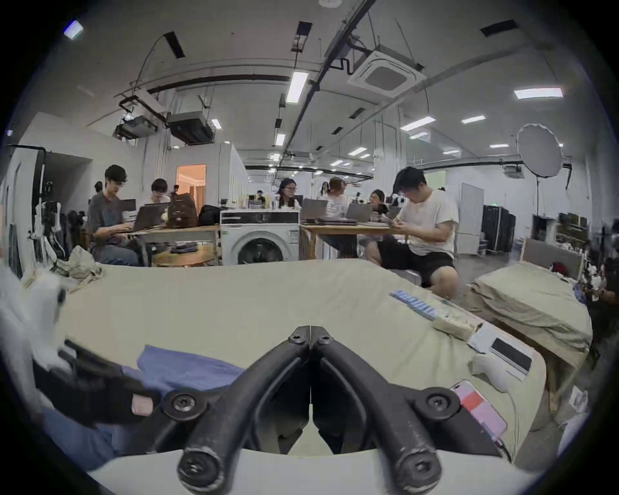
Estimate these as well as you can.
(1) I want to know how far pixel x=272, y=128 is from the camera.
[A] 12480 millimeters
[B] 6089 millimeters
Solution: B
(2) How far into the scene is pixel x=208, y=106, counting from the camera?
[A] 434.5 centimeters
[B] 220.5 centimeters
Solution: A
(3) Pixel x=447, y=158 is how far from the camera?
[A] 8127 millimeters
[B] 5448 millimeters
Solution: B
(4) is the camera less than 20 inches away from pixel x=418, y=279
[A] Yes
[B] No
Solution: B
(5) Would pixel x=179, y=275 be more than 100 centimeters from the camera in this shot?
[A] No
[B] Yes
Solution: A
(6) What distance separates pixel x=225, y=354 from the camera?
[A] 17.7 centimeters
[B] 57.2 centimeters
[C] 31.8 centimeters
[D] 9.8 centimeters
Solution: C
